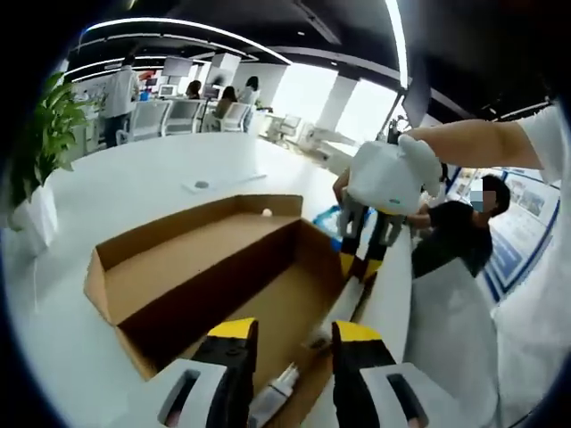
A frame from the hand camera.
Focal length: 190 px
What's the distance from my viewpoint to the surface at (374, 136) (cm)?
Approx. 383.0 cm
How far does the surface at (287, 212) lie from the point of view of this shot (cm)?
Approx. 32.4 cm
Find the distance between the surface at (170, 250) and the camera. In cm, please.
Approx. 22.5 cm
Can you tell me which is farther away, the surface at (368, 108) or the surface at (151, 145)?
The surface at (368, 108)
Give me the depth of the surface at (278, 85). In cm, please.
Approx. 407.9 cm
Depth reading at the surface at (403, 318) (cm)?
Approx. 32.5 cm
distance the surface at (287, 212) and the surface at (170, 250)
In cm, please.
Approx. 19.9 cm
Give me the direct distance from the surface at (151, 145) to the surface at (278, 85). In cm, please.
Approx. 519.4 cm
